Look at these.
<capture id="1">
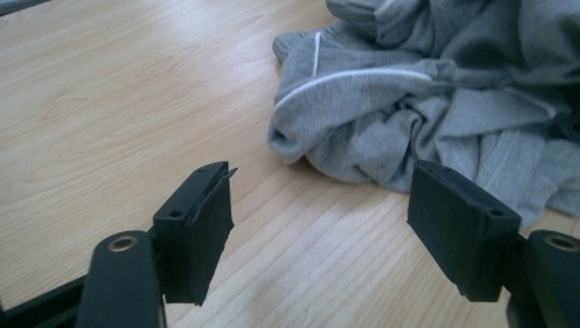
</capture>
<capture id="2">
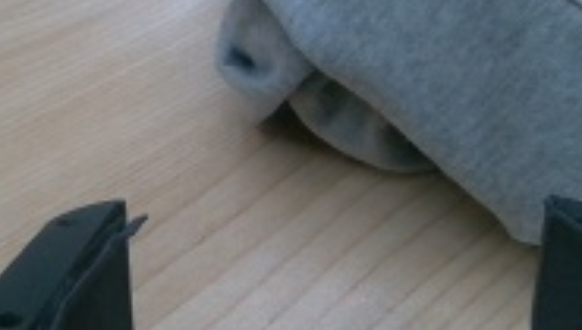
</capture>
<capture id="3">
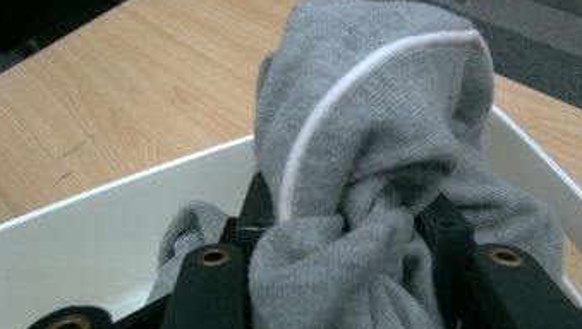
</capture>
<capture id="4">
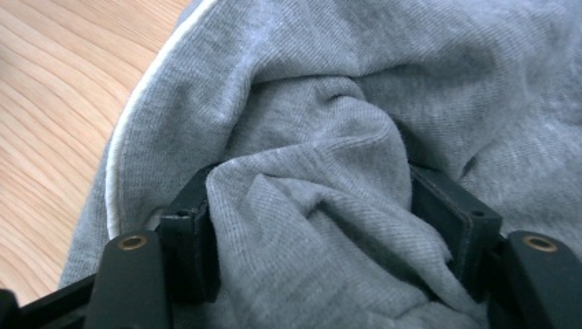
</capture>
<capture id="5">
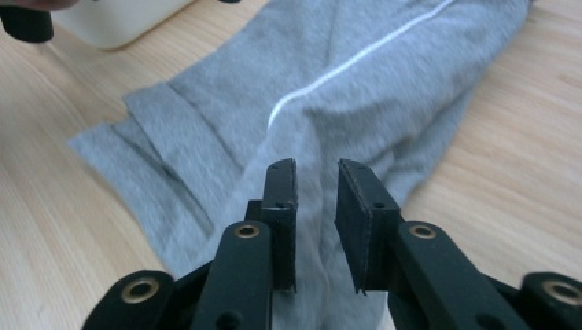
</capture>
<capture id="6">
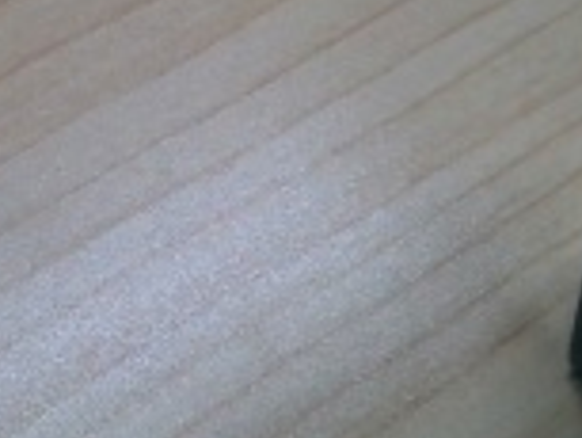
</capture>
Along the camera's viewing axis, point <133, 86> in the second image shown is twenty centimetres out.
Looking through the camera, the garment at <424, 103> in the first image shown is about fifteen centimetres away.
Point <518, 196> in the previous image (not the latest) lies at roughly sixteen centimetres from the camera.
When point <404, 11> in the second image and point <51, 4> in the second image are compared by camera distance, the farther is point <51, 4> in the second image.
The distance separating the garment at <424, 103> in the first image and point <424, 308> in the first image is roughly ten centimetres.
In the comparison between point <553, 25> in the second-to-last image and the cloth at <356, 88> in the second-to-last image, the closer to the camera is the cloth at <356, 88> in the second-to-last image.
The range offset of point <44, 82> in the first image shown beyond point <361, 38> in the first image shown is three centimetres.
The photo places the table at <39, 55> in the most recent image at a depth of eleven centimetres.
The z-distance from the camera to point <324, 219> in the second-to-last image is fourteen centimetres.
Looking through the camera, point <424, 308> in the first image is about thirteen centimetres away.
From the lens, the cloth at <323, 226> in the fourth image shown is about seven centimetres away.
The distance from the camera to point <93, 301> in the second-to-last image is sixteen centimetres.
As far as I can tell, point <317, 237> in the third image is seven centimetres from the camera.
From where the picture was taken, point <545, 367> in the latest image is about eleven centimetres away.
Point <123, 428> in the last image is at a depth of ten centimetres.
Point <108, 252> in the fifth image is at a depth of seventeen centimetres.
